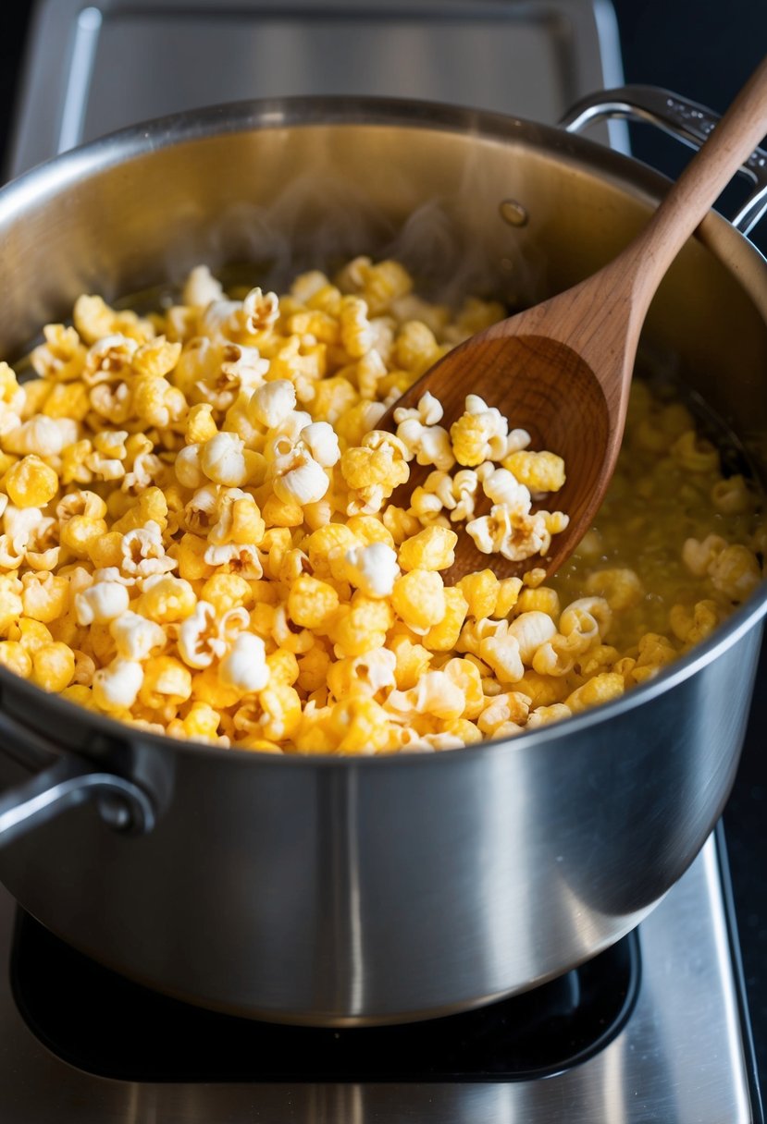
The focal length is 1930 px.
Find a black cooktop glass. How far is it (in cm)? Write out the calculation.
Location: (281, 1051)
Endpoints: (20, 1010), (614, 1033)
Size in pixels = √((614 − 20)² + (1033 − 1010)²) = 594 px
Physical size ≈ 19.7 cm
Distance from the camera = focal length × physical size ÷ size in pixels = 1930 × 19.7 ÷ 594 = 64.0 cm
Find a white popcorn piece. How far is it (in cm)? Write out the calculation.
Location: (511, 532)
Endpoints: (465, 527), (550, 537)
Size in pixels = √((550 − 465)² + (537 − 527)²) = 86 px
Physical size ≈ 3.0 cm
Distance from the camera = focal length × physical size ÷ size in pixels = 1930 × 3.0 ÷ 86 = 67.3 cm
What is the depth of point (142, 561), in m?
0.655
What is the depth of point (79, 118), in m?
0.897
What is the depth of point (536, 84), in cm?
90.8
